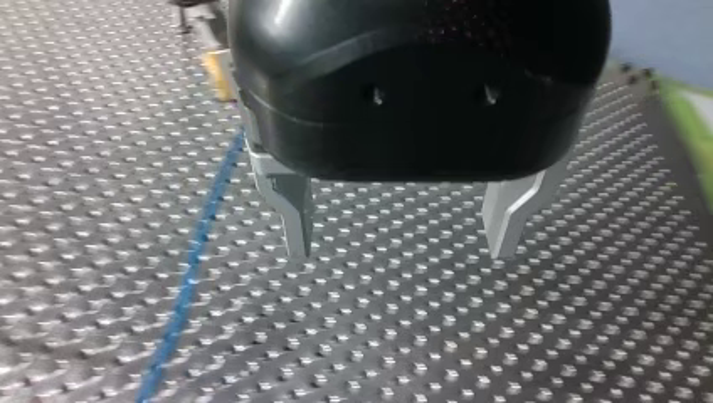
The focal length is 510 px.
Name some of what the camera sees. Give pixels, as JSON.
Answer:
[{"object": "blue cable", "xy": [189, 277]}]

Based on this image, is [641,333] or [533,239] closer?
[641,333]

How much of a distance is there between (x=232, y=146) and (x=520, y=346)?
0.898 feet

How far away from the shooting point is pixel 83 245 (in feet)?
1.108

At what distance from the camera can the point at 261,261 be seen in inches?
13.96

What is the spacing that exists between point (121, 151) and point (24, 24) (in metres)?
0.220

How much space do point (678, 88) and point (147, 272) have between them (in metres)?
0.674

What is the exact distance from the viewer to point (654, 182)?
0.501 m

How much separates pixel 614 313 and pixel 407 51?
1.189 feet

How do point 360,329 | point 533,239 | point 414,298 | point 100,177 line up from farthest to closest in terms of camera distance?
point 533,239, point 100,177, point 414,298, point 360,329

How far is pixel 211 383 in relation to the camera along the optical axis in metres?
0.291

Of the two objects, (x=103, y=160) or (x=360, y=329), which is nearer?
(x=360, y=329)

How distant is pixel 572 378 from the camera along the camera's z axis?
1.085 feet

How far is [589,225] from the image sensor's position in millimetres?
438

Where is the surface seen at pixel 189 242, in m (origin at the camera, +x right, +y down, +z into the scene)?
(-0.120, 0.018, 0.356)

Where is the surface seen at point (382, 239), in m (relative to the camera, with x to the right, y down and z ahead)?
(0.015, 0.017, 0.386)

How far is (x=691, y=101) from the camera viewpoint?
2.117 ft

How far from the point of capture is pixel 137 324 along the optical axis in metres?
0.307
